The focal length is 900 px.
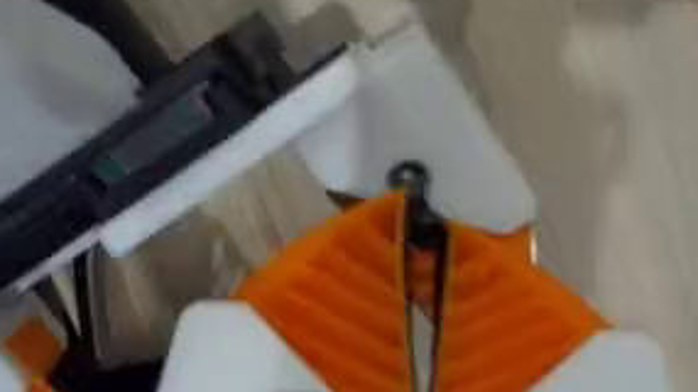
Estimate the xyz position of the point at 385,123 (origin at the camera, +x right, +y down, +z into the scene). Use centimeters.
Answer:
(0.9, -1.7, 20.7)

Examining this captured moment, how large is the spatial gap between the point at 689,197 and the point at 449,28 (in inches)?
5.03

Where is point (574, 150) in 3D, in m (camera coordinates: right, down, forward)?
(0.098, -0.020, 0.384)

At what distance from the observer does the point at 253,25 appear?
0.214 metres

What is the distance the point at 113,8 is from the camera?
0.215 m

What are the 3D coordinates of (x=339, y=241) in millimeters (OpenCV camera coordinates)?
(-2, 9, 179)

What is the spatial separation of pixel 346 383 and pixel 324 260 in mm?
28

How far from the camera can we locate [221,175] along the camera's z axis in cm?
19.9

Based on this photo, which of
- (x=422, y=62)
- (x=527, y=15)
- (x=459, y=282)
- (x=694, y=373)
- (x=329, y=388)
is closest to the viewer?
(x=329, y=388)

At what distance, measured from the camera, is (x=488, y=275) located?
0.580 feet

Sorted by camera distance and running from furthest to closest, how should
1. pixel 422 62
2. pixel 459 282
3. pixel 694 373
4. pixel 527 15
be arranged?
1. pixel 694 373
2. pixel 527 15
3. pixel 422 62
4. pixel 459 282

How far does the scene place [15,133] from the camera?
18.2 cm

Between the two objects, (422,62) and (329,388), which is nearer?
(329,388)

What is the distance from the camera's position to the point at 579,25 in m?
0.369

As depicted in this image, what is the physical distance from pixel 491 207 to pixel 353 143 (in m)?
0.037

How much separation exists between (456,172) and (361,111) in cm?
2.7

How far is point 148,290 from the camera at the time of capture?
0.426 meters

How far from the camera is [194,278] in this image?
422mm

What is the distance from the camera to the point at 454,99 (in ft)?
0.672

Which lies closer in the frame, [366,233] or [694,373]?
[366,233]

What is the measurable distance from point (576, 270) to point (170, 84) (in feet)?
0.837

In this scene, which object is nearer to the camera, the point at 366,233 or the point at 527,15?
the point at 366,233

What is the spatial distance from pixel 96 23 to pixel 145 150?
3.4 cm
